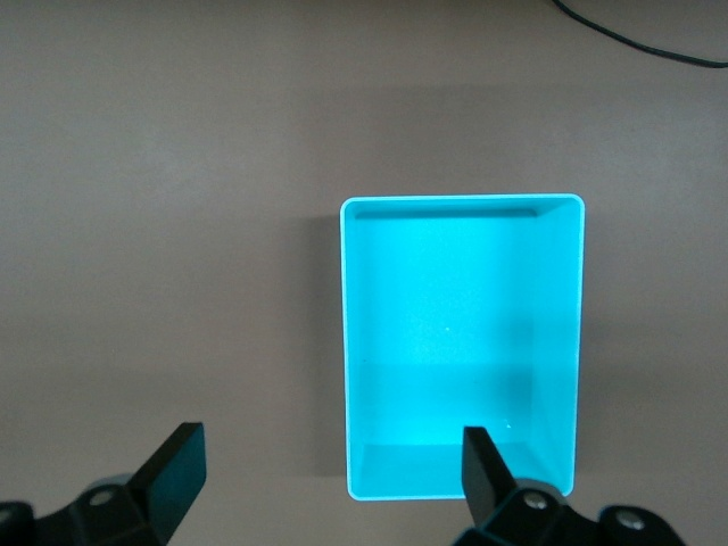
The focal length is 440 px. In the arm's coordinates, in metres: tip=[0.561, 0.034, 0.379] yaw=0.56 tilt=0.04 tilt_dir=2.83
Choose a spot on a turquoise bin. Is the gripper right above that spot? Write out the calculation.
Turquoise bin: pixel (461, 284)
Going straight down, the gripper lands at: (363, 296)
Error right in the image ≈ 0.120 m
Error up in the image ≈ 0.013 m
Image right, in the arm's axes = (cos(yaw), sin(yaw)) = (cos(0.56), sin(0.56)) = (0.847, 0.531)
Image up, in the arm's axes = (-sin(yaw), cos(yaw)) = (-0.531, 0.847)
Move = error right * image right + error up * image up = 0.120 * (0.847, 0.531) + 0.013 * (-0.531, 0.847) = (0.095, 0.075) m
New position = tip + move = (0.561, 0.034) + (0.095, 0.075) = (0.656, 0.109) m
Length of the move = sqrt(0.095^2 + 0.075^2) = 0.121 m
Lined up (within 0.02 m)? 0.121 >= 0.02, so no
